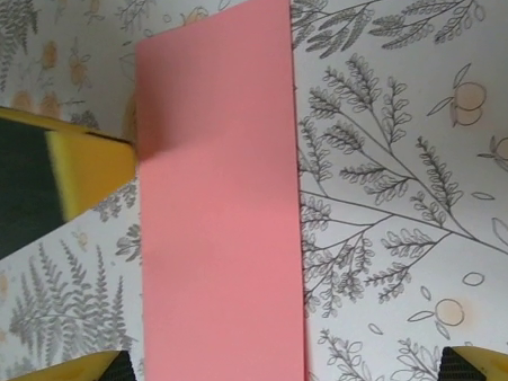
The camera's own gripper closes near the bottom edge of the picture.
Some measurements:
Relative to where the gripper currently aims, the pink paper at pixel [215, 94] lies 3.1 cm left and 3.1 cm up.
The remaining forward travel before the fingers are even with the pink paper is 13.5 cm.
